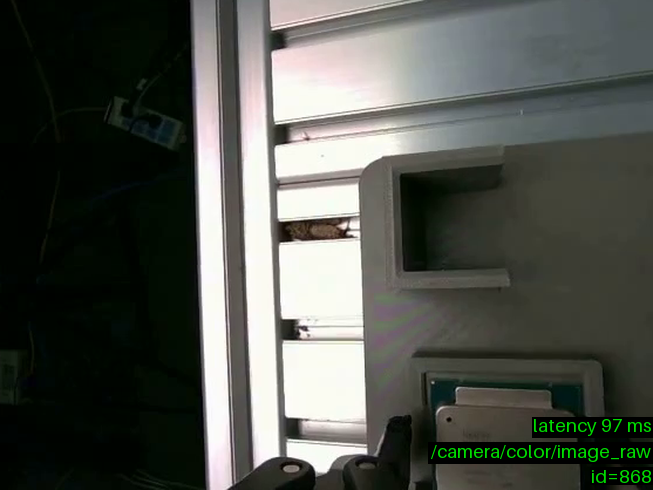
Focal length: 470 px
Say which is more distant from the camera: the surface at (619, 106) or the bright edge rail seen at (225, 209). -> the bright edge rail seen at (225, 209)
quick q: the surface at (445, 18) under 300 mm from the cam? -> yes
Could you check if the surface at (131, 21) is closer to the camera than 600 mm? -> no
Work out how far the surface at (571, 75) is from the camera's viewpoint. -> 153 mm
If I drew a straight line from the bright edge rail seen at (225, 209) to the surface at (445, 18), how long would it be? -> 107 mm
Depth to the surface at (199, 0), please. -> 194 mm
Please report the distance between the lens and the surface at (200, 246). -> 190 mm
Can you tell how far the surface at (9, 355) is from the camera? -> 1269 mm
